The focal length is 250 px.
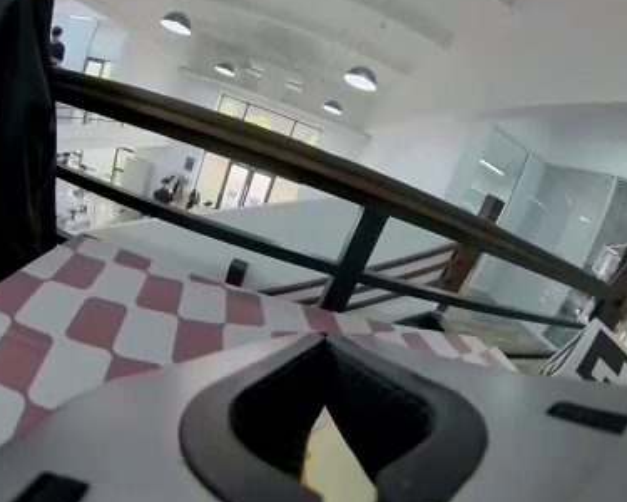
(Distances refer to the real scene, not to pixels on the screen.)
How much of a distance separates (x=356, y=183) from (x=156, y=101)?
42.3 centimetres

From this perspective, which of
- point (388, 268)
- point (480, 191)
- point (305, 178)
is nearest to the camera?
point (305, 178)

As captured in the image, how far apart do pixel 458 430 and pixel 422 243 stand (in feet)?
7.45

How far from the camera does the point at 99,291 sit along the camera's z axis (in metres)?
0.30

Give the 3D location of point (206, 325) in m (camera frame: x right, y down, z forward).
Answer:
(-0.153, 0.109, 0.349)

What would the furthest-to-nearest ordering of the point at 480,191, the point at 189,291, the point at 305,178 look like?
the point at 480,191
the point at 305,178
the point at 189,291

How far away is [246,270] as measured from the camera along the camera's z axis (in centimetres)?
211.3

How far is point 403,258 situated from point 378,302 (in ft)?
1.46

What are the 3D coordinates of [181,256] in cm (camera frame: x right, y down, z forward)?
(-113.3, 7.1, 205.8)

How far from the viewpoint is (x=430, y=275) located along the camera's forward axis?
7.349 ft

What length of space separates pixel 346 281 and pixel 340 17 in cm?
466.6

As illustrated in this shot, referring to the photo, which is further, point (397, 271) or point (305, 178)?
point (397, 271)

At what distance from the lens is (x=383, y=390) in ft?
0.24

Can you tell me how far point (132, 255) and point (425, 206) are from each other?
580mm

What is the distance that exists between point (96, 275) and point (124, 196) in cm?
23.4

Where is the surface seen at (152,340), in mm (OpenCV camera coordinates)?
(-200, 117, 287)

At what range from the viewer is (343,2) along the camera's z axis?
8.948 feet

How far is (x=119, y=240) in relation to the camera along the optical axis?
1.95 metres

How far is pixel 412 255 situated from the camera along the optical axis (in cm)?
211.9

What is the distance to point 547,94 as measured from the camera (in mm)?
1475

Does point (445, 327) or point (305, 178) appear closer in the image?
point (305, 178)

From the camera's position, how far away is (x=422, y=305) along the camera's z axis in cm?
233.1

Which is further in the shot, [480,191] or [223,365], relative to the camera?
[480,191]
